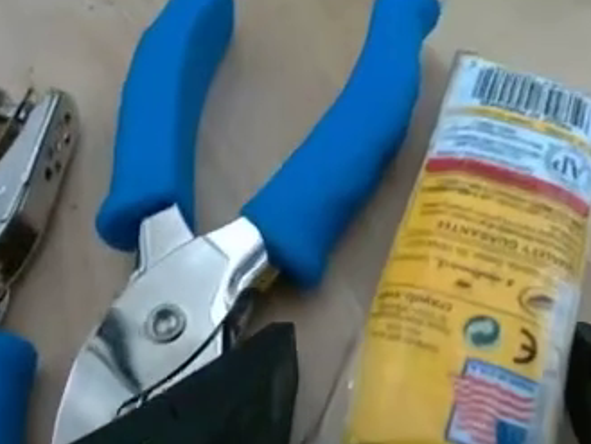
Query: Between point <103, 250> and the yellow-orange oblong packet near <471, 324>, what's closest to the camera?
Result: The yellow-orange oblong packet near <471, 324> is closer.
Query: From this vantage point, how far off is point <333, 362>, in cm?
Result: Roughly 9.6 cm.
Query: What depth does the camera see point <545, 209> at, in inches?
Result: Depth: 3.4 in.
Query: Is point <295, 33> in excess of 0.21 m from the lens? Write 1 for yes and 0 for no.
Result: 0
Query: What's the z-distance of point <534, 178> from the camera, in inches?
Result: Point <534, 178> sits about 3.5 in away.
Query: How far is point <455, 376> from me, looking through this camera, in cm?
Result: Looks like 7.5 cm.
